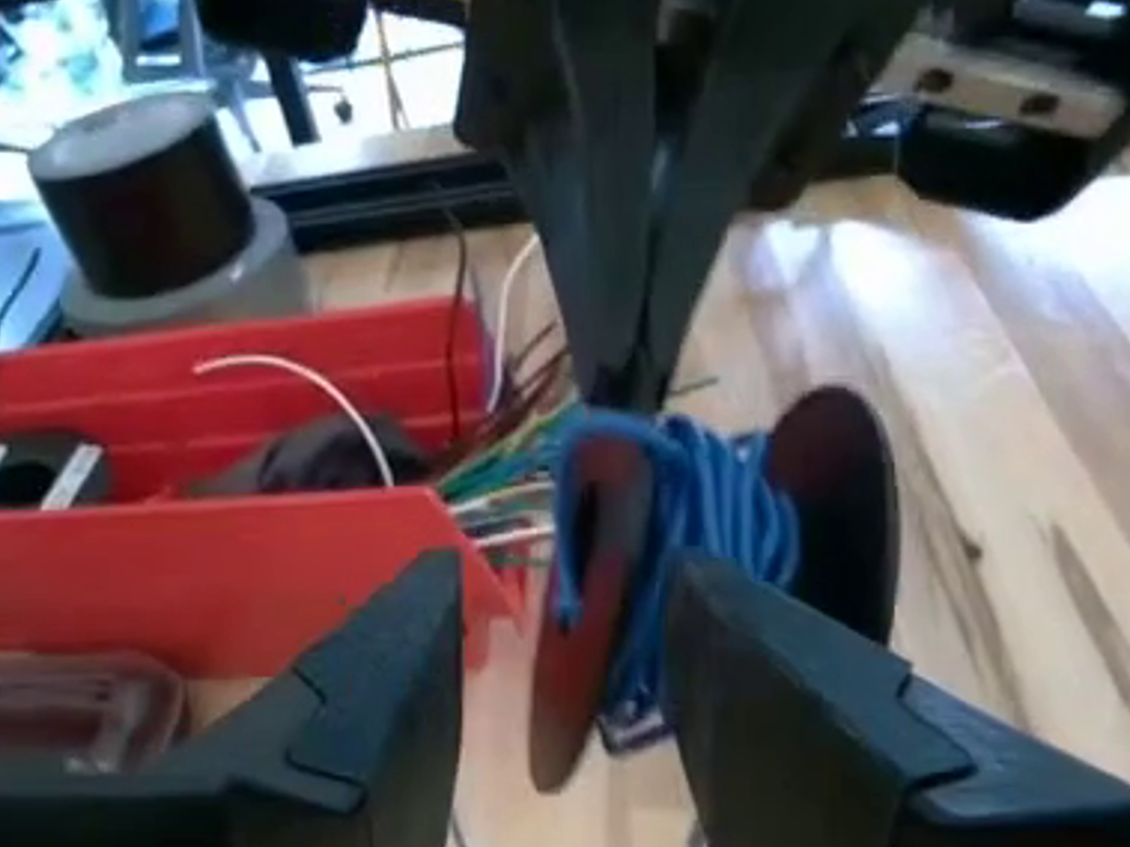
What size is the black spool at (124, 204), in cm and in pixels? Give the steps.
Physical span ≈ 9.5 cm
Opposite edges: (61, 228), (231, 164)
Span in pixels = √((231 − 61)² + (228 − 164)²) = 182 px
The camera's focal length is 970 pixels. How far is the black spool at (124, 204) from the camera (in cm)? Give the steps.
Distance = focal length × physical span ÷ span in pixels = 970 × 9.5 ÷ 182 = 50.6 cm
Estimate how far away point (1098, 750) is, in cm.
28.1
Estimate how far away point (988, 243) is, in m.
0.484
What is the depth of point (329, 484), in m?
0.350
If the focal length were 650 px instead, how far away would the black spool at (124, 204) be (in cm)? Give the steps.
Distance = focal length × physical span ÷ span in pixels = 650 × 9.5 ÷ 182 = 33.9 cm
